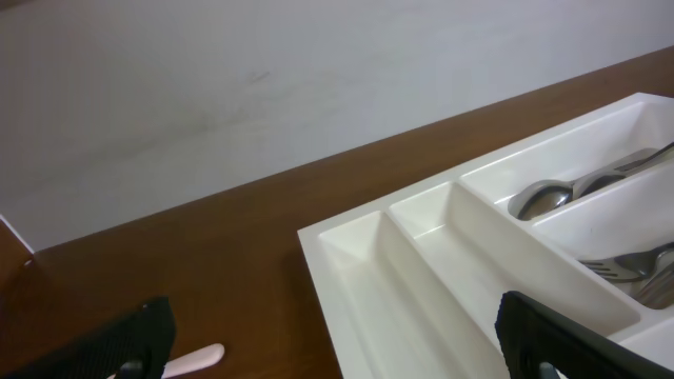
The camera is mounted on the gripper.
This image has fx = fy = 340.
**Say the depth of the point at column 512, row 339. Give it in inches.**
3.5 in

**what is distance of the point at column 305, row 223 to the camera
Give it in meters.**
0.455 m

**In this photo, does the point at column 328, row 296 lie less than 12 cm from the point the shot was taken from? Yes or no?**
no

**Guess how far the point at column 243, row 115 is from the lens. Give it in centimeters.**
56.8 cm

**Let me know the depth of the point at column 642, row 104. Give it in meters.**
0.383 m

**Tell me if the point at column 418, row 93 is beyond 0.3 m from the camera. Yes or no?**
yes

